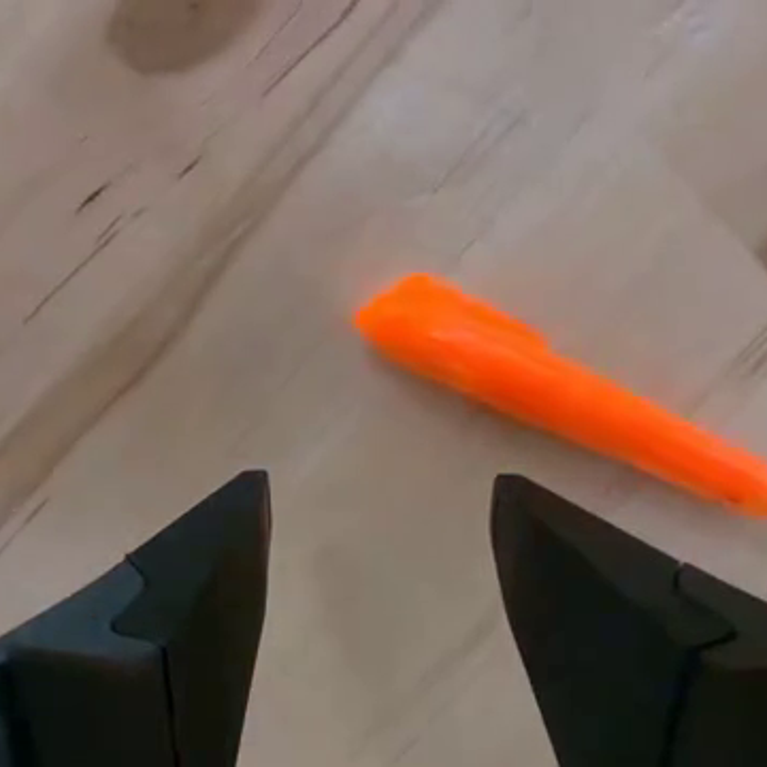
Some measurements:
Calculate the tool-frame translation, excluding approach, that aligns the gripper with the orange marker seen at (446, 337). 0.9 centimetres right, 2.4 centimetres up
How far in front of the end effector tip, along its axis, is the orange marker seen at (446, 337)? ~1.4 centimetres
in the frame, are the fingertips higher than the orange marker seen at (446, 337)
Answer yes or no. No
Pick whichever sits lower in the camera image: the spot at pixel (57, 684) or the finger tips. The spot at pixel (57, 684)
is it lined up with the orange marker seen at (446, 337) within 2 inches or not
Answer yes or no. Yes
